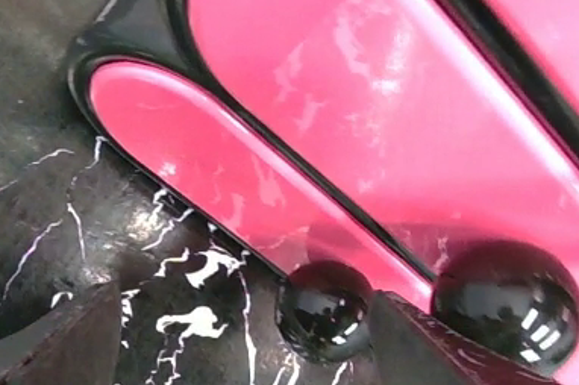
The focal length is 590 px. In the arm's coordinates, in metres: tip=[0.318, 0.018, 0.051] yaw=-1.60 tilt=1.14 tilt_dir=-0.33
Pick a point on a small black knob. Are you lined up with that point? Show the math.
Small black knob: at (505, 296)
Going straight down, the gripper lands at: (176, 312)
Gap right in the image ≈ 0.021 m
Gap up in the image ≈ 0.001 m
Image right, in the arm's axes = (cos(yaw), sin(yaw)) = (cos(-1.60), sin(-1.60)) = (-0.029, -1.000)
Image up, in the arm's axes = (-sin(yaw), cos(yaw)) = (1.000, -0.029)
Move = gap right × image right + gap up × image up = 0.021 × (-0.029, -1.000) + 0.001 × (1.000, -0.029) = (0.000, -0.021) m
New position = tip + move = (0.318, 0.018) + (0.000, -0.021) = (0.318, -0.003) m
Distance to move = √(0.000² + (-0.021)²) = 0.021 m
Lined up (within 0.02 m)? 0.021 ≥ 0.02, so no
